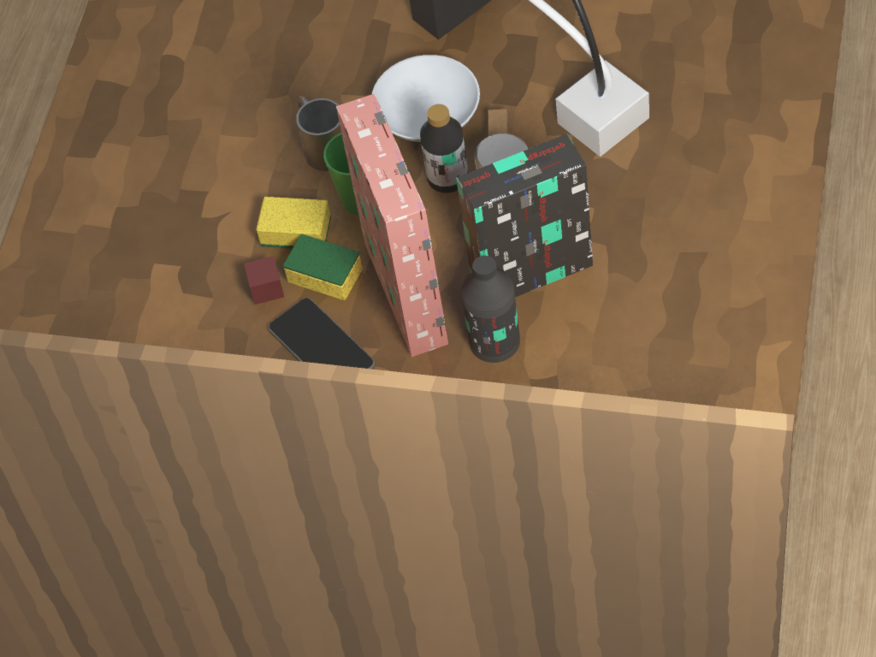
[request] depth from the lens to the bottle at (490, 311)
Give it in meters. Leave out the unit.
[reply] 2.90
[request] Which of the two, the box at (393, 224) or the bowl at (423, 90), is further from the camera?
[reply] bowl
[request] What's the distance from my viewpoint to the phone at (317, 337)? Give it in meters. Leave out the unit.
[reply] 3.04
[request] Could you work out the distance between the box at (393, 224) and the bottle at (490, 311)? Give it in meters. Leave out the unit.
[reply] 0.21
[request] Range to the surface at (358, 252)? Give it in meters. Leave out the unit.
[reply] 3.07
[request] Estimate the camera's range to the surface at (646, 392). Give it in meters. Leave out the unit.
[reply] 2.95
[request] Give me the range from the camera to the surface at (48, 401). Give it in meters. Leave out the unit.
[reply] 2.60
